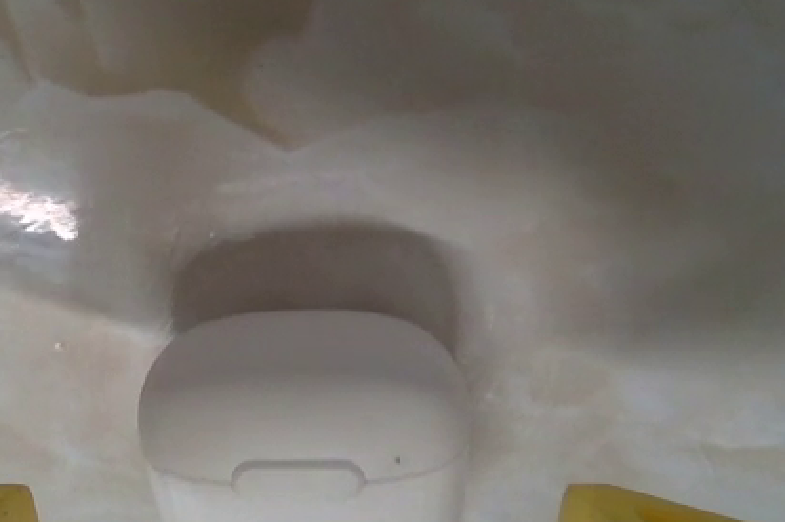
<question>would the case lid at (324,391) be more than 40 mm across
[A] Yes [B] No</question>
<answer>[B] No</answer>
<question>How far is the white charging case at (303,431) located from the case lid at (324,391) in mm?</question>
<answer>6 mm</answer>
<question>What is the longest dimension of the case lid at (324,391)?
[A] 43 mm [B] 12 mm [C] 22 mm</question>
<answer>[A] 43 mm</answer>
